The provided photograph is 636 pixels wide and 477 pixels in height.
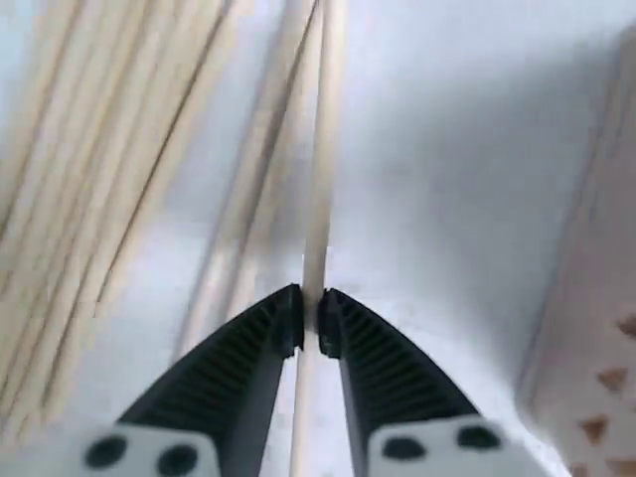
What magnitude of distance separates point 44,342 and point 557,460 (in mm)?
193

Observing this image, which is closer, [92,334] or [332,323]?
[332,323]

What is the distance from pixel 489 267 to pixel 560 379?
4.3cm

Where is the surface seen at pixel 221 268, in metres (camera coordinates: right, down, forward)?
(-0.032, 0.012, 0.156)

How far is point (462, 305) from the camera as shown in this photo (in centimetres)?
15.5

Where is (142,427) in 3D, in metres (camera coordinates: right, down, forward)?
(-0.030, 0.035, 0.081)

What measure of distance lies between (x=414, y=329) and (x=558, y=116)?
0.267ft

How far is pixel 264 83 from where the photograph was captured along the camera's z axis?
140 mm

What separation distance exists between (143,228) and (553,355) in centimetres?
14.5

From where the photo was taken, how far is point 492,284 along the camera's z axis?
15.2cm

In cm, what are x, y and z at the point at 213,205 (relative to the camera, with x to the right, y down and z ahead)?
(-3.3, -0.9, 15.1)

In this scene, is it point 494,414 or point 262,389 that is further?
point 494,414

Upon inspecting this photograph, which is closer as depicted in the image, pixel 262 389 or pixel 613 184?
pixel 262 389

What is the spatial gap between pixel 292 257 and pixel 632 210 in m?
0.106

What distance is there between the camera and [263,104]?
142mm

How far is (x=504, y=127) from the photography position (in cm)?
13.8

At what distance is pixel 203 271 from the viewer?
157mm

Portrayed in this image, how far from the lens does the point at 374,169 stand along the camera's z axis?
144mm

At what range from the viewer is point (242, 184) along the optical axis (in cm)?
14.8

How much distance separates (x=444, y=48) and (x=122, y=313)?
0.139 metres

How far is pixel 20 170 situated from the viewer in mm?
151
